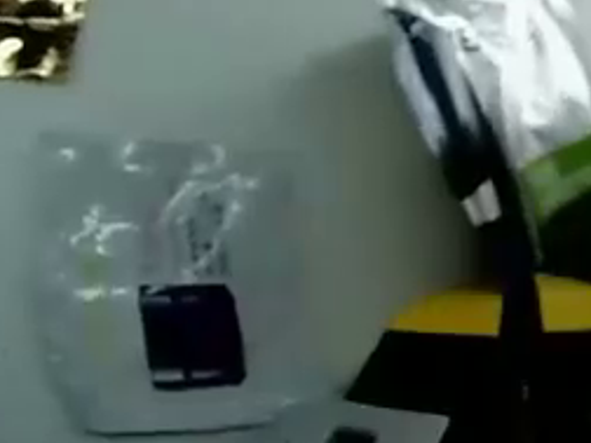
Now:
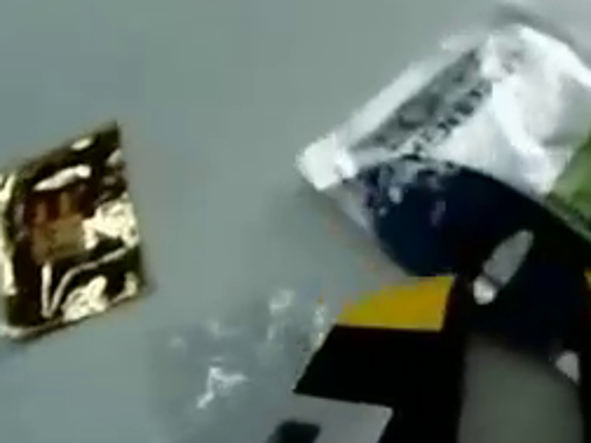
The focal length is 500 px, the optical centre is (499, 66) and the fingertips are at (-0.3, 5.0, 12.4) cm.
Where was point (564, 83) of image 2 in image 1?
[564, 81]
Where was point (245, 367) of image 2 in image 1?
[137, 215]
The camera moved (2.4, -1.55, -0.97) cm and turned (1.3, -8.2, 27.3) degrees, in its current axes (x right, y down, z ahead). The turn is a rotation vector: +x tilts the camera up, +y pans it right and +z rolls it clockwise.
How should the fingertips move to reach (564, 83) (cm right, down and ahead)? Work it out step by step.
In image 1: (564, 81)
Lens distortion: small
Without the rotation = (564, 81) rotated by (-1.3, 8.2, -27.3) degrees = (638, 43)
Disparity in x = 638 - 564 = 74 px
Pixels from centre = 638 - 499 = 139 px
Depth = (focal length * move right - pixels from centre * move ahead) / disparity = (500 * 2.4 - 139 * (-0.97)) / 74 = (1200 - (-134.83)) / 74 = 1334.83 / 74 = 18.0 cm
Right of the camera = (x - centre x) * depth / focal length = (564 - 499) * 18.0 / 500 = 2.3 cm
Down from the camera = (y - centre y) * depth / focal length = (83 - 66) * 18.0 / 500 = 0.6 cm
Offset = (right, down, depth) - fingertips = (2.3, 0.6, 18.0) - (-0.3, 5.0, 12.4) = (2.6, -4.4, 5.6) cm
If I closed now, would that point be between the fingertips? no
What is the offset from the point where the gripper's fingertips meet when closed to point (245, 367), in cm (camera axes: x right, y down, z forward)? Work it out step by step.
In image 1: (137, 215)
Lens distortion: too large to triangulate
Depth: about 10.0 cm
Right of the camera: about -6.6 cm
Down from the camera: about 7.8 cm
Offset = (right, down, depth) - fingertips = (-6.6, 7.8, 10.0) - (-0.3, 5.0, 12.4) = (-6.3, 2.8, -2.4) cm
If I closed now, would that point be between the fingertips? no
